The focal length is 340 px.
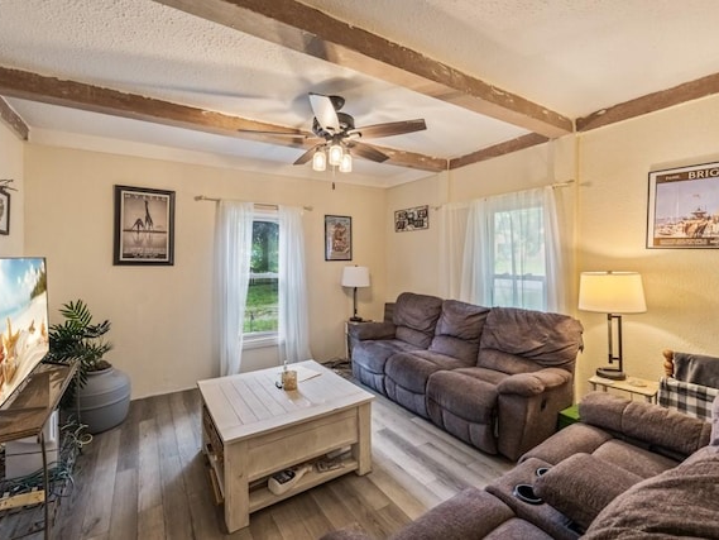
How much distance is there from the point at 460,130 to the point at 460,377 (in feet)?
7.04

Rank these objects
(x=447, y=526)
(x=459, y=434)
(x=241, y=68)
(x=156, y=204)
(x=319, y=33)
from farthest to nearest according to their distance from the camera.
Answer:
(x=156, y=204) > (x=459, y=434) > (x=241, y=68) > (x=319, y=33) > (x=447, y=526)

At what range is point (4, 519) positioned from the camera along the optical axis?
1.71 m

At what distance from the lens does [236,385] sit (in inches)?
93.0

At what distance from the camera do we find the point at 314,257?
433cm

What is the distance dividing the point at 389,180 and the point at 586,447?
3816 mm

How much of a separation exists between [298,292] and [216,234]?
3.72 feet

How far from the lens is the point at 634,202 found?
8.56 feet

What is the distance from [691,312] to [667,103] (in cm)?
143

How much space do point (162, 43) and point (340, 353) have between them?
373cm

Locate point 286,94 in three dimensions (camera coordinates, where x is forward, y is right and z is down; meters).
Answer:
(2.29, -0.51, -1.20)

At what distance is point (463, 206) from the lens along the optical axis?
12.4 ft

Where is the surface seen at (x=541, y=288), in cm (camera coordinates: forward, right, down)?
(315, 165, 17)

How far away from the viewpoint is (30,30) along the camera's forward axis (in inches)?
63.0

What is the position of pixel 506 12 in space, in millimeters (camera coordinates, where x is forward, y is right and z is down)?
(1586, 669, -1185)

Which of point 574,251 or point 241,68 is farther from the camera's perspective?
point 574,251

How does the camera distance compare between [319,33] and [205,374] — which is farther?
[205,374]

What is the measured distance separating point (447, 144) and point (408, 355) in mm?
2144

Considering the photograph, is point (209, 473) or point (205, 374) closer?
point (209, 473)

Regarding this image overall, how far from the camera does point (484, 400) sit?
2.41 meters

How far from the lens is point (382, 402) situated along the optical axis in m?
3.25

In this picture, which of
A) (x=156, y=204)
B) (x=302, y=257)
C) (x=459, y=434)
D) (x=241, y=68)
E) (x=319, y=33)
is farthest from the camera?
(x=302, y=257)

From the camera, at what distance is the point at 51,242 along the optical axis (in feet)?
9.40
